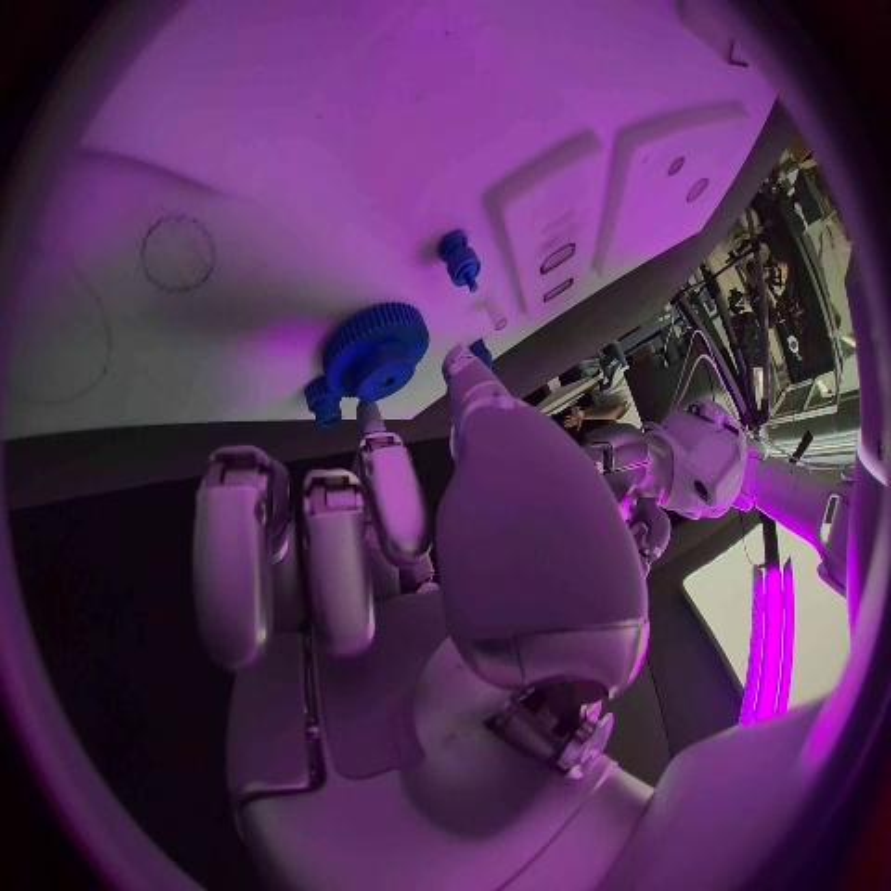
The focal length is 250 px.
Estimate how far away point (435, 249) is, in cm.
9.7
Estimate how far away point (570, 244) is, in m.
0.116
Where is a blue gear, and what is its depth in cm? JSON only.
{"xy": [375, 351], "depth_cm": 12.2}
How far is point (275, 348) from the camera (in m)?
0.101
